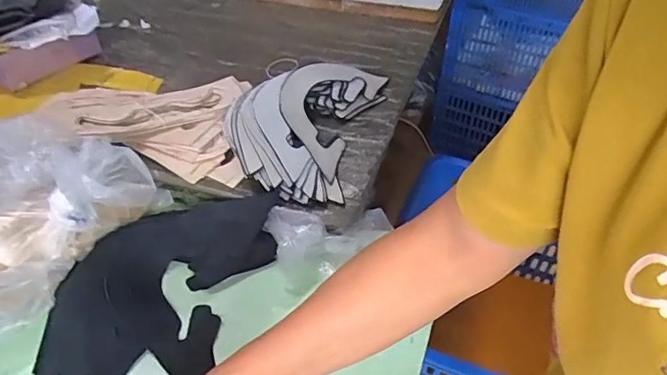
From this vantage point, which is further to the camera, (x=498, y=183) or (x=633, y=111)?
(x=498, y=183)

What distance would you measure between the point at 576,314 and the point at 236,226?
404 millimetres

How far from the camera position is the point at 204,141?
0.654 meters

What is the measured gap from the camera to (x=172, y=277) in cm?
57.1

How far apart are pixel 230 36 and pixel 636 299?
847 mm

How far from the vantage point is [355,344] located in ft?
1.264

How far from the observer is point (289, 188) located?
0.589 m

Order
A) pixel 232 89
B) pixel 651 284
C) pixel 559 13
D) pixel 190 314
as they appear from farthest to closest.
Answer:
pixel 559 13 > pixel 232 89 > pixel 190 314 > pixel 651 284

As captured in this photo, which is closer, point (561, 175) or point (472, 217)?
point (561, 175)

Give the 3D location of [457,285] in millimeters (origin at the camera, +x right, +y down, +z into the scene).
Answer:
(93, 73, 371)

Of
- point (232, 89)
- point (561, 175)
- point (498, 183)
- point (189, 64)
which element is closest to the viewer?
point (561, 175)

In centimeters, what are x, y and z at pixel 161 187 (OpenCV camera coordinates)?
(-22.7, 0.0, 65.7)

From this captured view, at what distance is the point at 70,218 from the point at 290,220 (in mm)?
234

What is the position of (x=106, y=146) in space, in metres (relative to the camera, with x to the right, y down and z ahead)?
(-0.235, -0.042, 0.514)

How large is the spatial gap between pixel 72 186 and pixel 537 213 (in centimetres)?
40.2

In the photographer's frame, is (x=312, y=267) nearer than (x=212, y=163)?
Yes

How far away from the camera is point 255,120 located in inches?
24.61

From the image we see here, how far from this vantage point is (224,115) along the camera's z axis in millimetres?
685

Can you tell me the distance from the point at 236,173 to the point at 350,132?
17.4 centimetres

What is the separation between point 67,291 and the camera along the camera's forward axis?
1.754 ft

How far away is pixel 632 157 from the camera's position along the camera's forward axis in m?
0.233

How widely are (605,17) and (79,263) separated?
539 mm

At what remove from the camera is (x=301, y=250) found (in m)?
0.561
